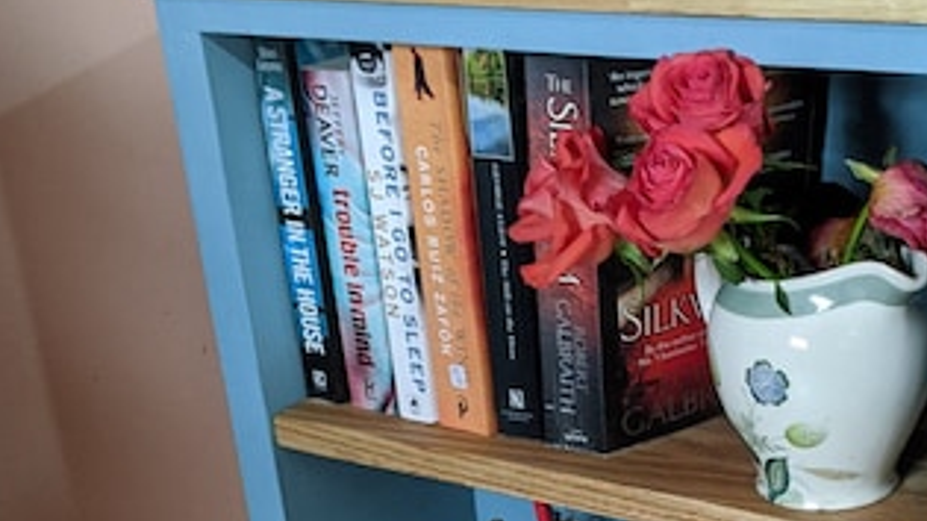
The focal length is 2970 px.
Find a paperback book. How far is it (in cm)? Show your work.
Location: (492, 234)
Opposite edges: (489, 51), (519, 434)
Apparent size = sqrt((519 - 489)**2 + (434 - 51)**2) = 384 px
Actual size ~ 19.4 cm
Depth = focal length * actual size / apparent size = 2970 * 19.4 / 384 = 150.0 cm
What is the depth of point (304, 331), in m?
1.622
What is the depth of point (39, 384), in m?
2.039
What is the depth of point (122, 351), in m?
1.969
